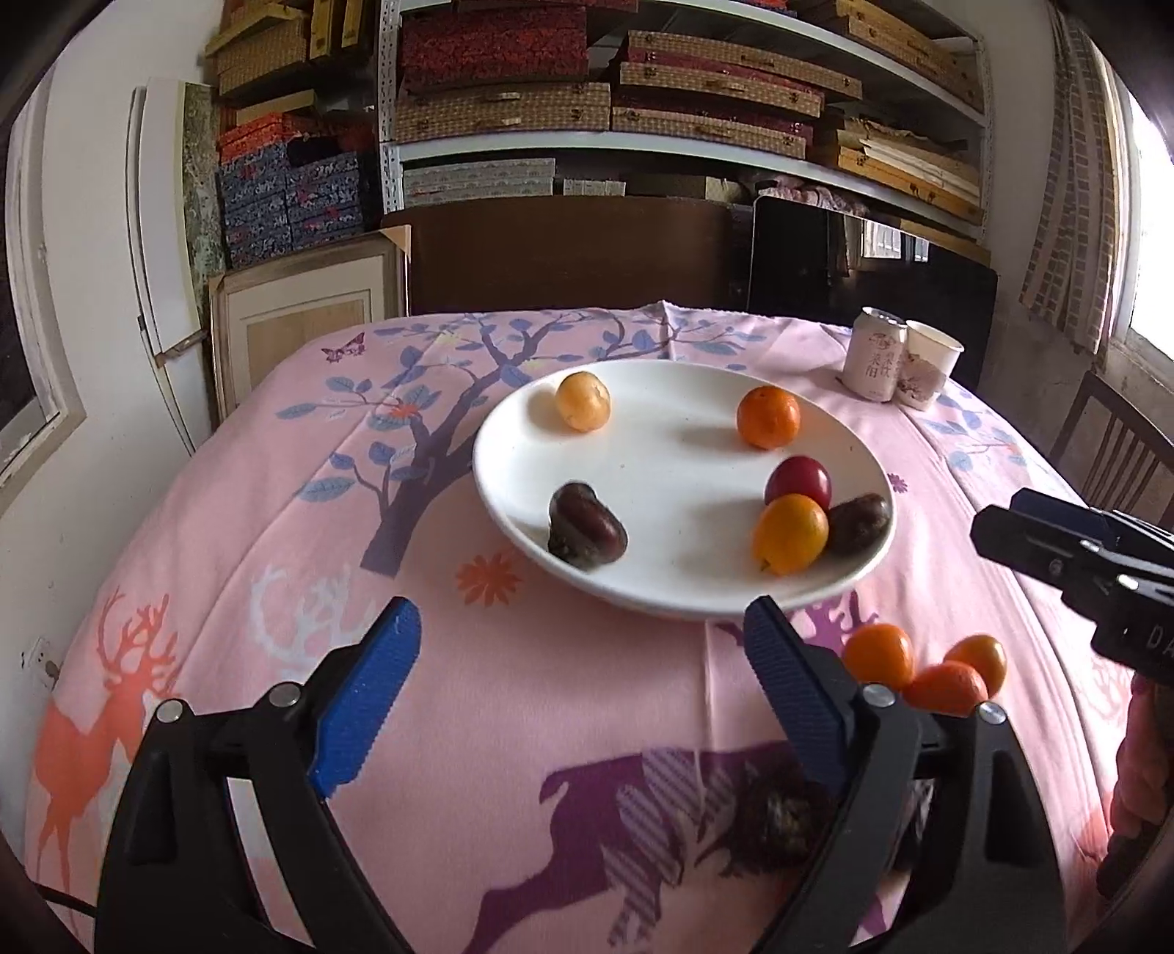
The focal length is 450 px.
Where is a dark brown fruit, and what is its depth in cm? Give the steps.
Location: (588, 534)
Edges: (552, 498), (608, 563)
Size in pixels = √((608 − 552)² + (563 − 498)²) = 86 px
Actual size ≈ 3.8 cm
Distance = focal length × actual size ÷ size in pixels = 450 × 3.8 ÷ 86 = 19.9 cm
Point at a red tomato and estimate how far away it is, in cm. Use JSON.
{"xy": [800, 475], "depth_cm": 22.4}
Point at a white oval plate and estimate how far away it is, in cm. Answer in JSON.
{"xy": [670, 465], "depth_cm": 29.3}
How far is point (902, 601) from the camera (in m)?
0.20
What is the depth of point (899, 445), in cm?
33.1
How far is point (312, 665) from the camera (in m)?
0.17
